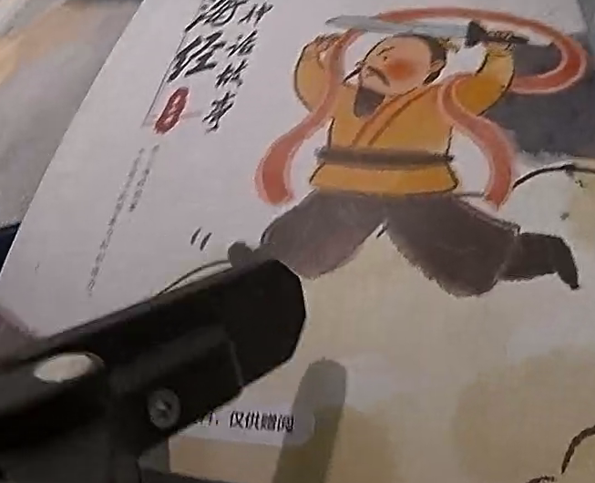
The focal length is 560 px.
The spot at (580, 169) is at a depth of 121 mm.
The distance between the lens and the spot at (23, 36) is 254 mm.
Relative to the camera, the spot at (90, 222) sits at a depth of 162 mm.
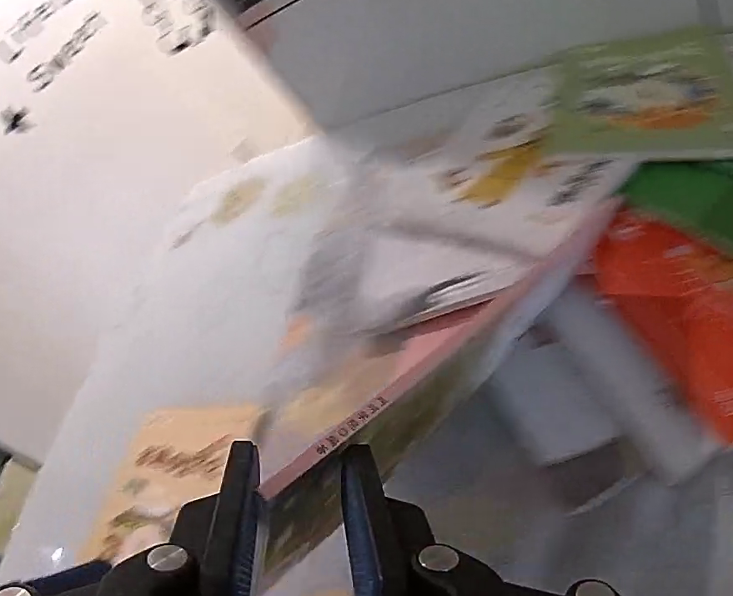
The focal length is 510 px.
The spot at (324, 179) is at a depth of 536 mm.
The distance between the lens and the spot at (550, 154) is 339 mm.
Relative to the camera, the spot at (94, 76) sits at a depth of 1480 mm.
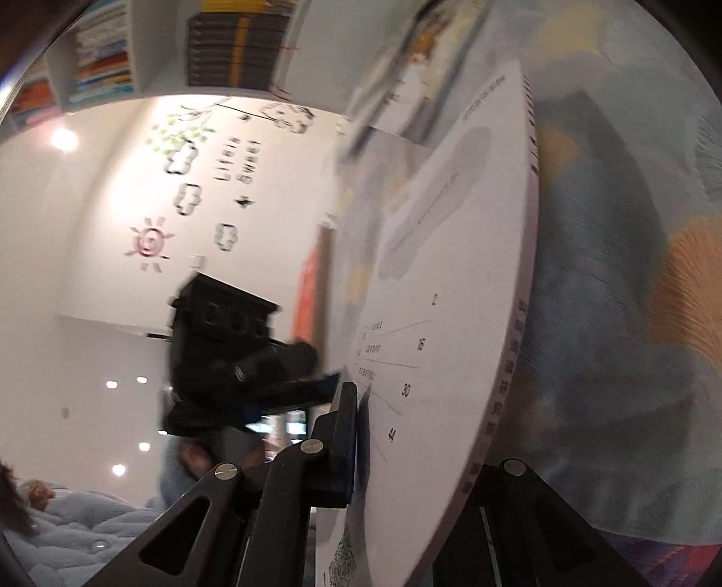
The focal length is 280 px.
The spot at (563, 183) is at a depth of 86 mm.
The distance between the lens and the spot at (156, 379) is 1666 mm.
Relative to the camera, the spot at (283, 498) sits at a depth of 64 mm.
